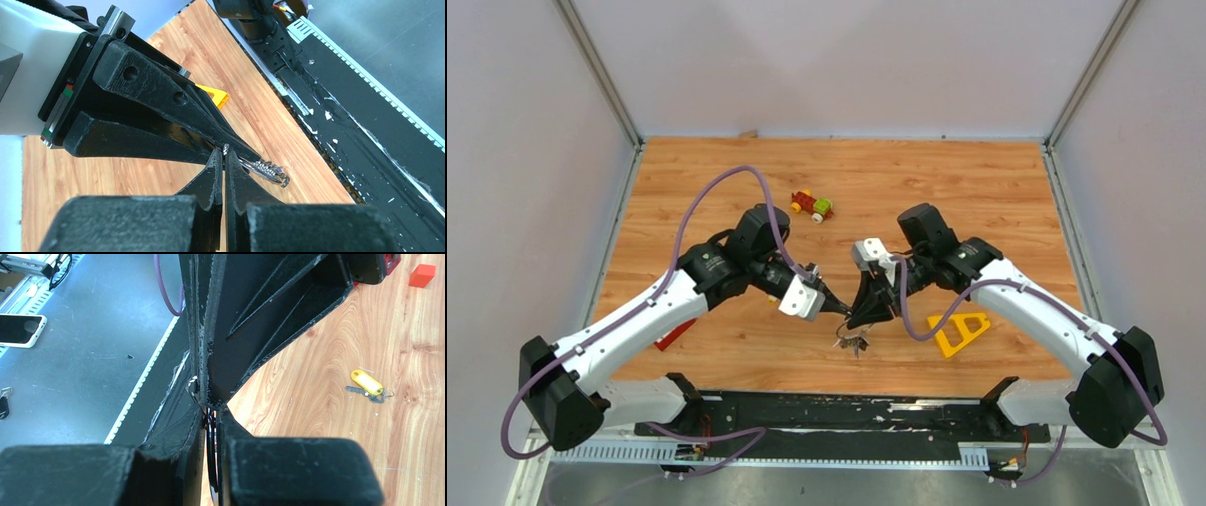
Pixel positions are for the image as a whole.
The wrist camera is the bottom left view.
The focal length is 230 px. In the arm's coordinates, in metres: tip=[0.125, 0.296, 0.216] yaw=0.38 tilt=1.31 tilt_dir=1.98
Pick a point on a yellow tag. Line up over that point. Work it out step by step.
Yellow tag: pixel (367, 382)
Where the gripper would land: (211, 406)
Error right in the image ~ 0.207 m
Error up in the image ~ 0.089 m
Image right, in the arm's axes = (cos(yaw), sin(yaw)) = (cos(0.38), sin(0.38)) = (0.929, 0.371)
Image up, in the arm's axes = (-sin(yaw), cos(yaw)) = (-0.371, 0.929)
Move = error right * image right + error up * image up = 0.207 * (0.929, 0.371) + 0.089 * (-0.371, 0.929) = (0.159, 0.159) m
New position = tip + move = (0.125, 0.296) + (0.159, 0.159) = (0.284, 0.455) m
Distance to move = sqrt(0.159**2 + 0.159**2) = 0.225 m
Lined up before moving (within 0.02 m)? 0.225 >= 0.02, so no
